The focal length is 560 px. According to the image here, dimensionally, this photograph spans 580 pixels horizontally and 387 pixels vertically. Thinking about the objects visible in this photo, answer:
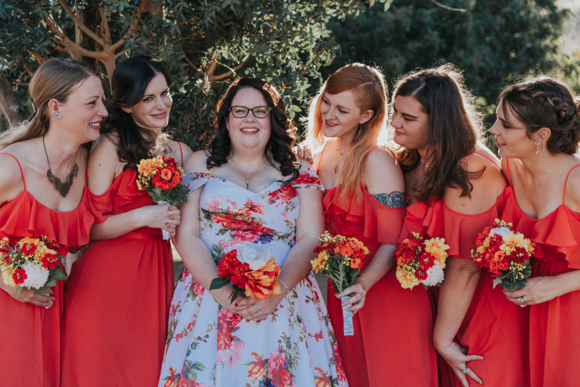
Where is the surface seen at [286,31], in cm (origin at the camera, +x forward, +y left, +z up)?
(479, 3, 140)

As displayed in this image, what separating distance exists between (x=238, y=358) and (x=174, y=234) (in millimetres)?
908

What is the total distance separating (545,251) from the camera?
3430mm

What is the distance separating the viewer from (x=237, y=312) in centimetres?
341

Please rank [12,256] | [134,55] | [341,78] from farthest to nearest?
1. [134,55]
2. [341,78]
3. [12,256]

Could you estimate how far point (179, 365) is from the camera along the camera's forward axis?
11.5 ft

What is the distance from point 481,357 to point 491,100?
808 centimetres

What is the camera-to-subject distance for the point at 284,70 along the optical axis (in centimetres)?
517

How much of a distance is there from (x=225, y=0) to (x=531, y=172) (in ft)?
8.06

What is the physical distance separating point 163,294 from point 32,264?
0.93m

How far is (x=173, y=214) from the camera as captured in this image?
362cm

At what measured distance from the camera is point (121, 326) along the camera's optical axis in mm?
3668

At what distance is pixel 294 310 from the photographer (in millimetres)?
3645

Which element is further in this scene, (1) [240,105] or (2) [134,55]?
(2) [134,55]

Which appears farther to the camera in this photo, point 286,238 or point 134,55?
point 134,55

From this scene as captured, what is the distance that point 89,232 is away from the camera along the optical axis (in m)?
3.76

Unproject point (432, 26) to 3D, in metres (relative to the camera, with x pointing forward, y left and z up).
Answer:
(9.95, -2.55, 2.98)

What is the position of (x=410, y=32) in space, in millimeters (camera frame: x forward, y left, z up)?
(10164, -2212, 2953)

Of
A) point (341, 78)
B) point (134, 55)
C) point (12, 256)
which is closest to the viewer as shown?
point (12, 256)

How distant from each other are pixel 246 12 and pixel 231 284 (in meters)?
2.14

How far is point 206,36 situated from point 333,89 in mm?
1527

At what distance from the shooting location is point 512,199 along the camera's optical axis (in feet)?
11.4
